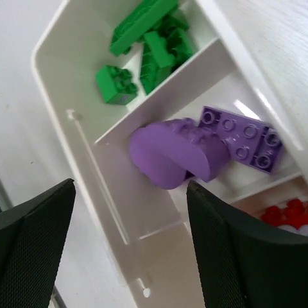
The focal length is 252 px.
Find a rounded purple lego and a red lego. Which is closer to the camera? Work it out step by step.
Rounded purple lego: at (172, 154), depth ≈ 18.9 cm
Red lego: at (294, 215), depth ≈ 16.2 cm
Comparison: 16.2 < 18.9
Closer to the camera: red lego
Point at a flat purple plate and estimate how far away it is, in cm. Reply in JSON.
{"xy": [249, 138], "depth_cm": 17.5}
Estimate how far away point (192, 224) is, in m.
0.132
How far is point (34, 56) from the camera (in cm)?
20.9
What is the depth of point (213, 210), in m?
0.098
